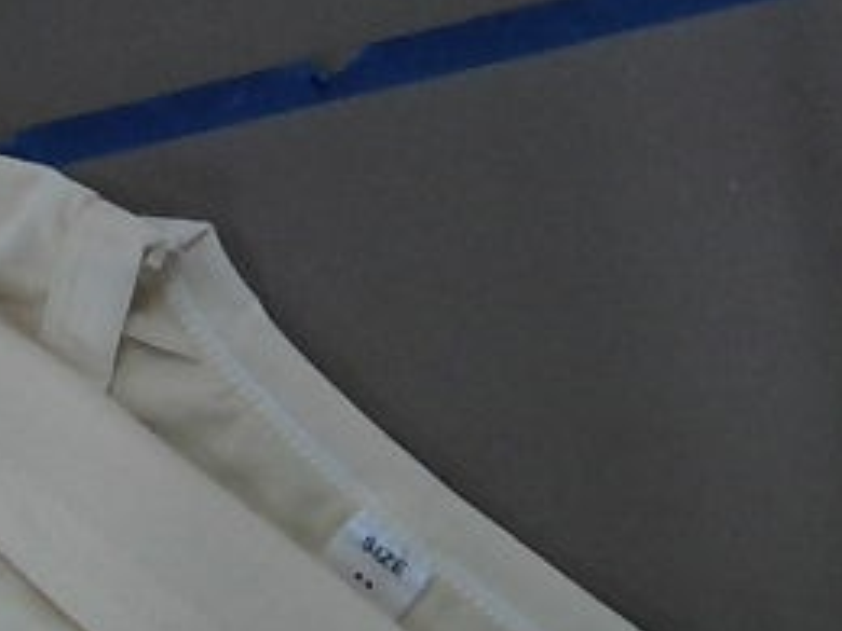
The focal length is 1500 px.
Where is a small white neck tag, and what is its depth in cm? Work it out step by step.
Pixel: (370, 551)
Opposite edges: (338, 531), (420, 594)
Size in the image = √((420 - 338)² + (594 - 531)²) = 103 px
Physical size ≈ 2.1 cm
Depth = focal length × physical size / size in the image = 1500 × 2.1 / 103 = 30.6 cm
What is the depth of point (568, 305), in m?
0.30
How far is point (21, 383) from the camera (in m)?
0.32
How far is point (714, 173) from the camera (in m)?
0.29
